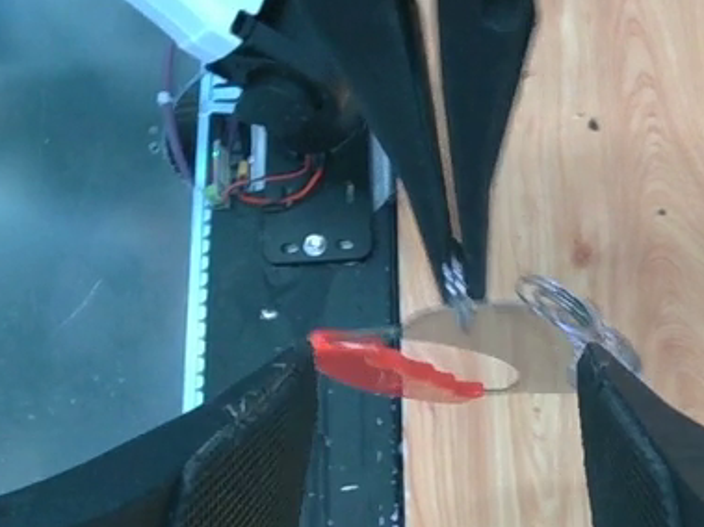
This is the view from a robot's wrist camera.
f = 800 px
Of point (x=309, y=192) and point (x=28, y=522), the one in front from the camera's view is point (x=28, y=522).
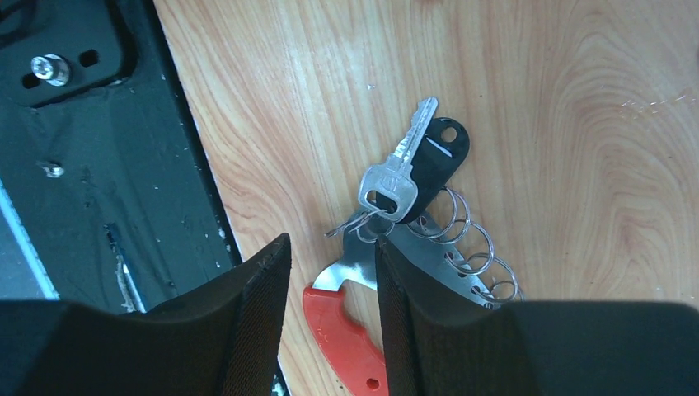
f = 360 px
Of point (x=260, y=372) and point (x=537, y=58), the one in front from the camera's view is point (x=260, y=372).
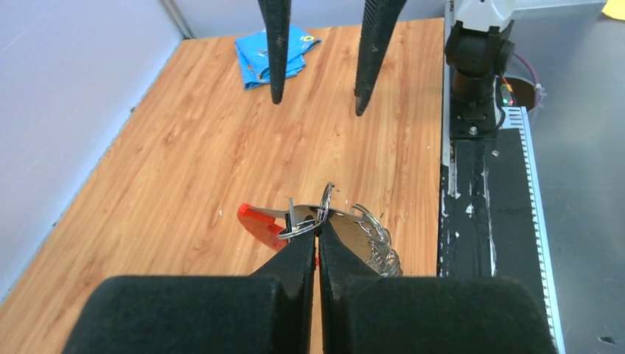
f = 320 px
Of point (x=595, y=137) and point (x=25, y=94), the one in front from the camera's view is point (x=595, y=137).
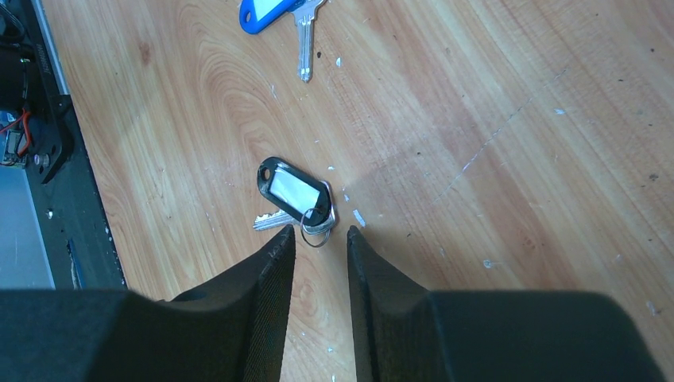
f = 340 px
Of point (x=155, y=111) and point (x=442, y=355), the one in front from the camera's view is point (x=442, y=355).
